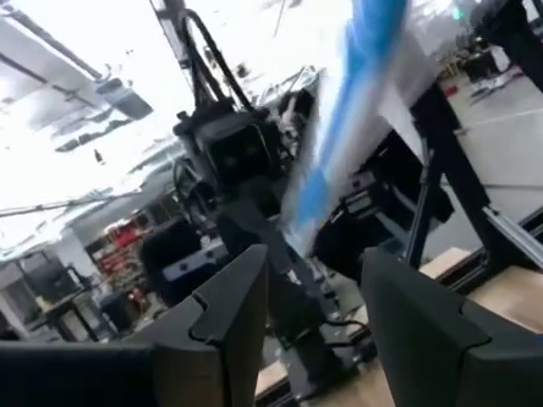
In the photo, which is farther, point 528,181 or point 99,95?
point 99,95

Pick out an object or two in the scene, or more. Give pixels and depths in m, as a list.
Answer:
- blue-and-white brush [347,95]: 0.113 m

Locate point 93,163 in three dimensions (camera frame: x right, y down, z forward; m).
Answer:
(-2.126, -0.483, 4.783)

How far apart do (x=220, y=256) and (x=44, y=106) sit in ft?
14.253

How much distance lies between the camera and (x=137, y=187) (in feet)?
16.329

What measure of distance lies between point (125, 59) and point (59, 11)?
92.5cm

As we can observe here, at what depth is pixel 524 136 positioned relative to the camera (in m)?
3.668

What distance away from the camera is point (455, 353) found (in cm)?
6.0

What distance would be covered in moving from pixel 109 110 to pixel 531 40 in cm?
446.8

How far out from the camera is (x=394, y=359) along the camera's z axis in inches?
3.32

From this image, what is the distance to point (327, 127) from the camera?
129 millimetres

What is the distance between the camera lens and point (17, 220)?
15.657 feet

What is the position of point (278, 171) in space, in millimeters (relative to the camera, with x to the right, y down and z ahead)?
(6, -26, 319)

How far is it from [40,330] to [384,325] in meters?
5.972

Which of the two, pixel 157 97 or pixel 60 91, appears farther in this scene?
pixel 157 97

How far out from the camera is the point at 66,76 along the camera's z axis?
370.4 centimetres

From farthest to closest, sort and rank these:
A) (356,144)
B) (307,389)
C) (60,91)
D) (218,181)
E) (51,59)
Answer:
(60,91), (51,59), (307,389), (218,181), (356,144)

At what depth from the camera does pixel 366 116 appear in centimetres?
11.6
